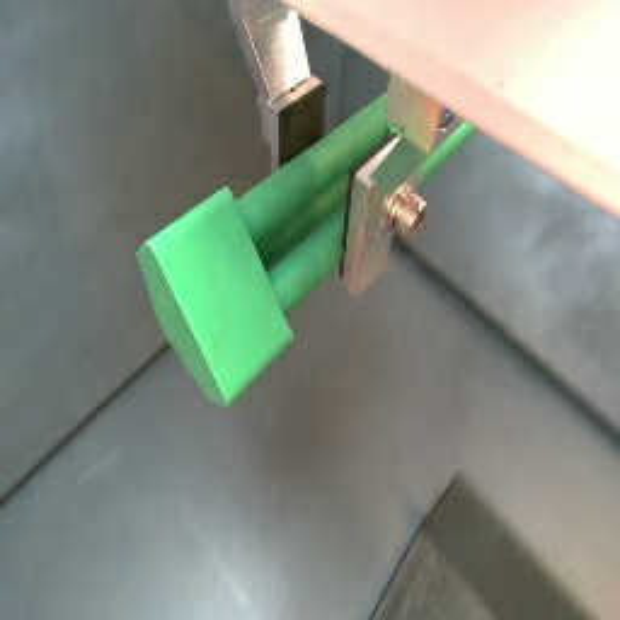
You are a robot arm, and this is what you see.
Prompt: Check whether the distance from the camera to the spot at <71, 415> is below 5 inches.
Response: No.

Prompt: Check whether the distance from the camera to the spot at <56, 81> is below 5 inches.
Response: No.

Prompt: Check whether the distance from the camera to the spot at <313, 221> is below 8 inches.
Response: Yes.

